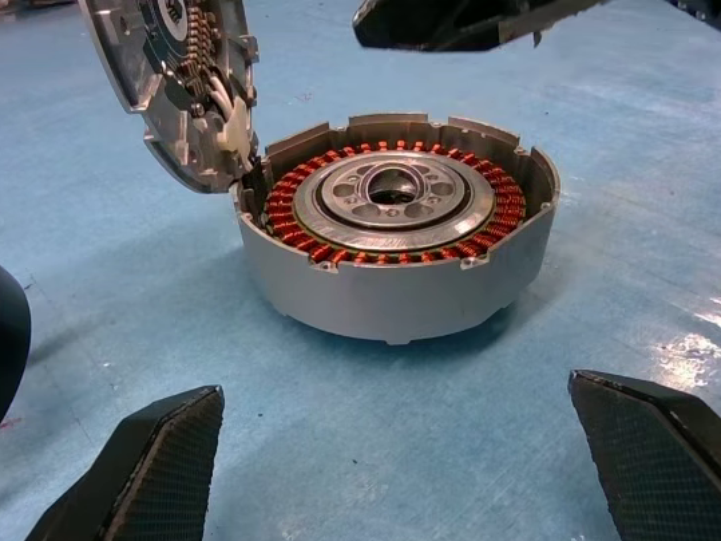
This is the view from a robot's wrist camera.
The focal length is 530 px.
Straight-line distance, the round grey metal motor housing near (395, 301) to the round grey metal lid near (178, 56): 8.4 cm.
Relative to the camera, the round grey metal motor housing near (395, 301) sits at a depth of 13.1 cm.
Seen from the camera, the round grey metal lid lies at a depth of 13.3 cm.
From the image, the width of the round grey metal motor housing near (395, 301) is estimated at 8.3 cm.
